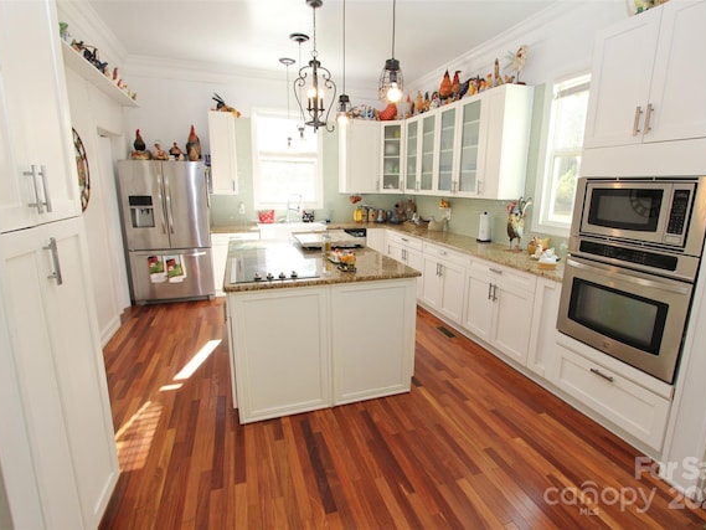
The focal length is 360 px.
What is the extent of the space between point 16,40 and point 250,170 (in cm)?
393

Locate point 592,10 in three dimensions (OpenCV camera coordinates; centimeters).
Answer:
(177, -187, 260)

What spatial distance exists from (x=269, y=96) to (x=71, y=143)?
390 cm

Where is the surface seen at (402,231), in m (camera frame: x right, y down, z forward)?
(0.64, -0.43, 4.61)

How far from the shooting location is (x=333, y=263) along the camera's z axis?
8.60 feet

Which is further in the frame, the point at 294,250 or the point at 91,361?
the point at 294,250

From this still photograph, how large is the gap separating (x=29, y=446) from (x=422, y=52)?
4.40m

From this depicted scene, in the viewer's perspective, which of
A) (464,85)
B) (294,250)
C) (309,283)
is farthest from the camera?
(464,85)

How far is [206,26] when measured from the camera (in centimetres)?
342

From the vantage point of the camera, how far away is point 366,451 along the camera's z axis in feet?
6.67

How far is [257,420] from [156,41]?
3.93 metres

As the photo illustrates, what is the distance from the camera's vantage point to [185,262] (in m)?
4.43

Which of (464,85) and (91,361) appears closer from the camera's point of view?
(91,361)

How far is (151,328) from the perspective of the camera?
3777 millimetres

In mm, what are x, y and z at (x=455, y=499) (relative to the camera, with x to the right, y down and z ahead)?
(496, 1122, 1714)

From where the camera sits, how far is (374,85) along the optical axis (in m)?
5.25

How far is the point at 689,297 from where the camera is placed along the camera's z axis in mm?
1651

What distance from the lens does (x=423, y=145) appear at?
451 cm

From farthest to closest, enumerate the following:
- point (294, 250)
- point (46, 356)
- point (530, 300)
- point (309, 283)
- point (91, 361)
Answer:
point (294, 250) > point (530, 300) > point (309, 283) > point (91, 361) > point (46, 356)

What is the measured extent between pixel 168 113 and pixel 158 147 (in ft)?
1.96

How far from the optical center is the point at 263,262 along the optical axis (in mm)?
2659

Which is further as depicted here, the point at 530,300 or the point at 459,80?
the point at 459,80

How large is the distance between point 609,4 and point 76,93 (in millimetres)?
4132
